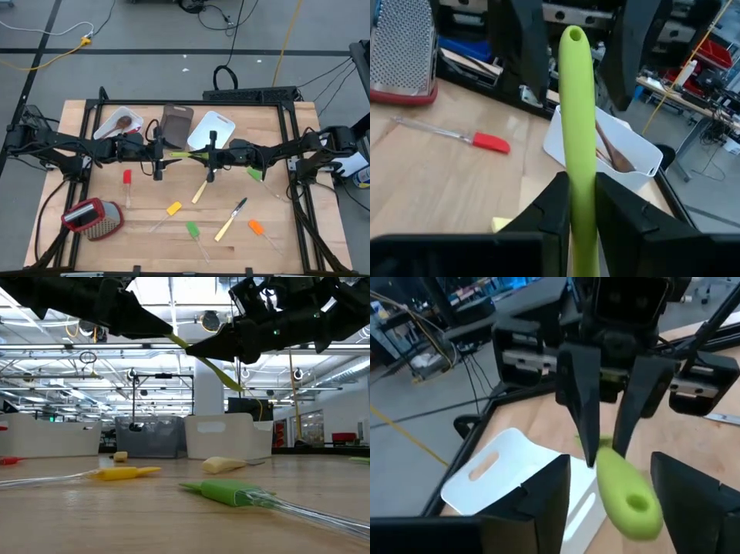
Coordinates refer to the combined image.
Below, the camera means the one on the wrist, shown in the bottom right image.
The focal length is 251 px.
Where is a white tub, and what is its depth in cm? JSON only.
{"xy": [510, 474], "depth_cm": 41.6}
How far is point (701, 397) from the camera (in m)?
0.213
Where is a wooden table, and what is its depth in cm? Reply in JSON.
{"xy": [721, 450], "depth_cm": 33.9}
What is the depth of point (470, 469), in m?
0.362
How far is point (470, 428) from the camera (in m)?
0.586
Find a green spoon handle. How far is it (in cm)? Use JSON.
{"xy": [626, 496], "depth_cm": 7.5}
